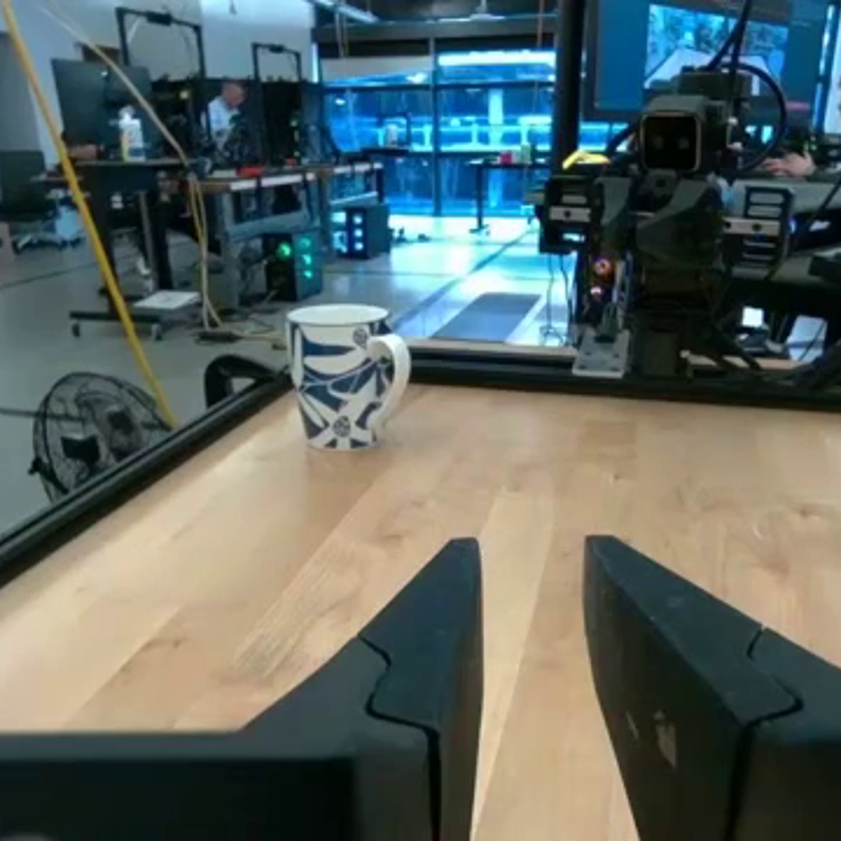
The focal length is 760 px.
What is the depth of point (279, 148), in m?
4.291
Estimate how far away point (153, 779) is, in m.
0.035
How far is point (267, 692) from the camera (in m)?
0.348
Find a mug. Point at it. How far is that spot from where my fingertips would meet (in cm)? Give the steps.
Where the fingertips would meet: pixel (527, 561), depth ≈ 11.0 cm
Mug: pixel (349, 358), depth ≈ 59.3 cm
Forward = object depth − fingertip depth = 59.3 − 11.0 = 48.3 cm
Right of the fingertips ≈ -9.4 cm
Down from the fingertips ≈ -7.4 cm
Straight-line distance = √(forward² + right² + down²) = √(48.3² + (-9.4)² + (-7.4)²) = 49.8 cm
